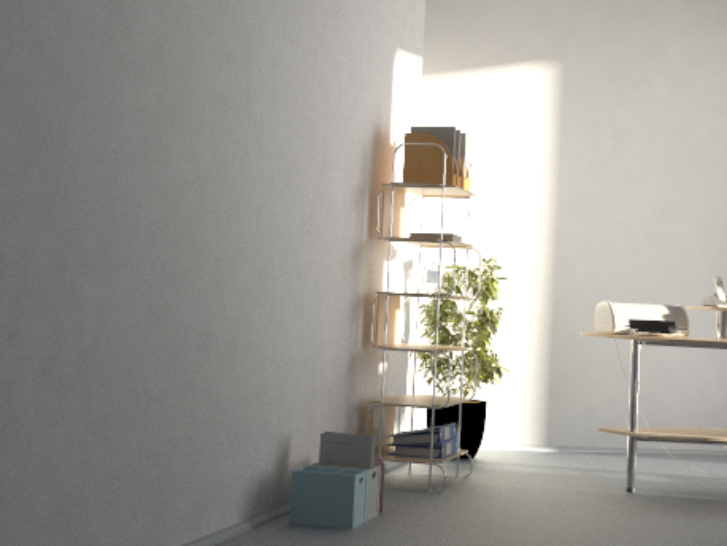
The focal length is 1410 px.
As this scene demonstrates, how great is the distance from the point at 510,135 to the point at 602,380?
5.14 ft

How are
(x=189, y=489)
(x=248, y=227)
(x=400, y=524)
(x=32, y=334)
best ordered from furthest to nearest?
(x=400, y=524), (x=248, y=227), (x=189, y=489), (x=32, y=334)

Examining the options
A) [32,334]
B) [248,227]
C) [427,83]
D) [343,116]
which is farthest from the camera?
[427,83]

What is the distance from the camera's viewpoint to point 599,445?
27.7ft

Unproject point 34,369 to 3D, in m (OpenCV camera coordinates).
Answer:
(-0.83, 0.24, 3.61)

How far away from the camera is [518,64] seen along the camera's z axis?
836 centimetres

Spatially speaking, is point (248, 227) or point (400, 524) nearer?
point (248, 227)

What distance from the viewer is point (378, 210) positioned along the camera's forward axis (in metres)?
6.46

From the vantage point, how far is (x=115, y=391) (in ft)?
13.3

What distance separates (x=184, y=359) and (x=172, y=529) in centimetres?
53

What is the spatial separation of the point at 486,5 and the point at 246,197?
376 cm

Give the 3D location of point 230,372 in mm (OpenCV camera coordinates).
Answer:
(-460, 343, 4936)

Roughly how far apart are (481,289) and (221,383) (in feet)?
9.84

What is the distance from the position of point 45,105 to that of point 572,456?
17.0 ft

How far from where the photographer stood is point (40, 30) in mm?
3539

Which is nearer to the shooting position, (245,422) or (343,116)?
(245,422)

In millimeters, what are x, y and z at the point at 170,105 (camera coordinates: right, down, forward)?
(-593, -516, 4327)

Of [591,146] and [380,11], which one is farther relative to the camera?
[591,146]

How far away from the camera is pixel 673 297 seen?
8.54m

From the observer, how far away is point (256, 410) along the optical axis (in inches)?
205

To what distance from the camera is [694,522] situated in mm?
5773

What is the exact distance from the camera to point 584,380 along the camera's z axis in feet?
27.7

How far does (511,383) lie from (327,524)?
3233 mm
